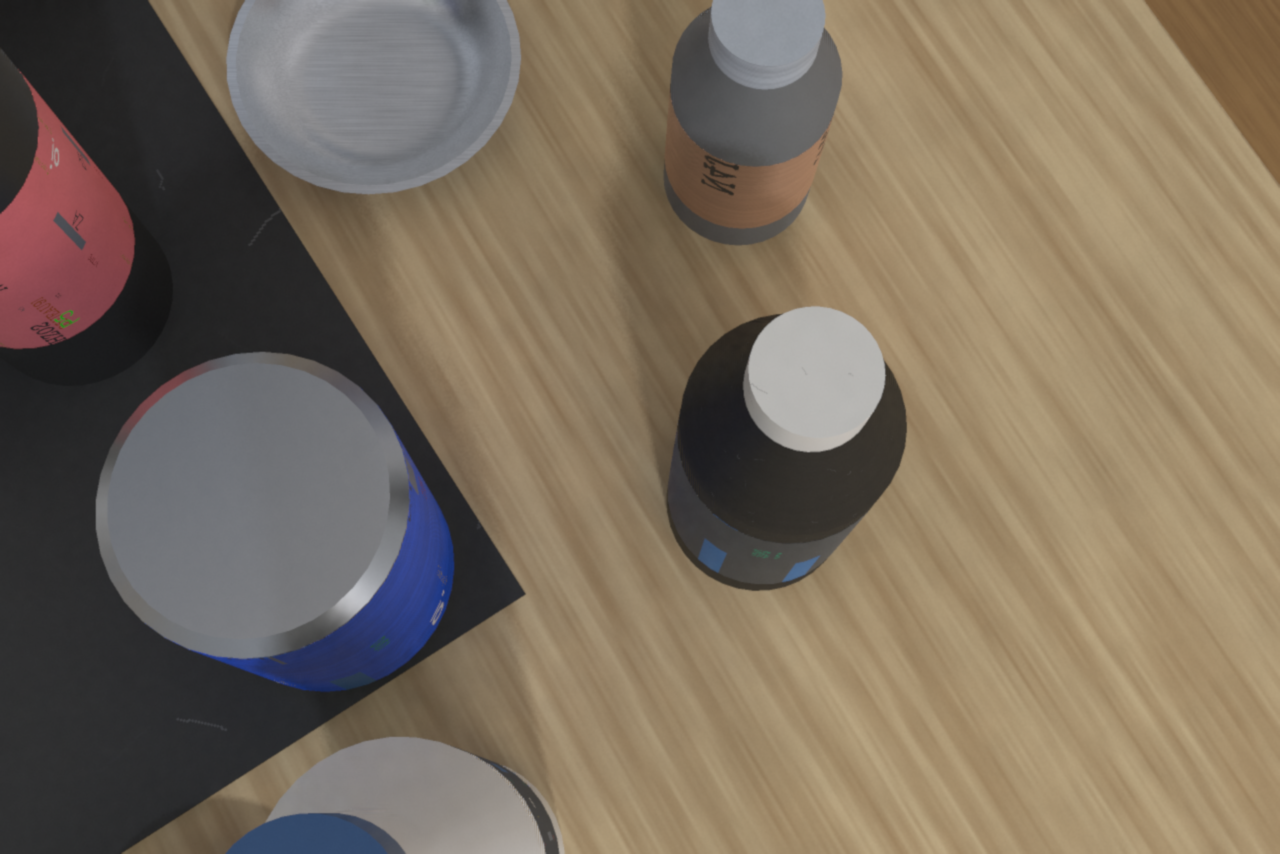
Let me know whether the can at column 274, row 524 is farther from the camera than 20 centimetres. Yes
which of the bowl at column 372, row 86 and the bottle at column 749, row 116 does the camera see from farther away bowl
Please give distance of the bottle at column 749, row 116 from the can at column 274, row 524. Measure in centimetres. 16.9
Estimate how far from the lens the spot at pixel column 883, row 373 is. Measure in centimetres. 32.6
Find how much deeper the spot at pixel column 177, row 270 is than the spot at pixel column 735, row 412 in this image. Measure in centimetres. 13.3
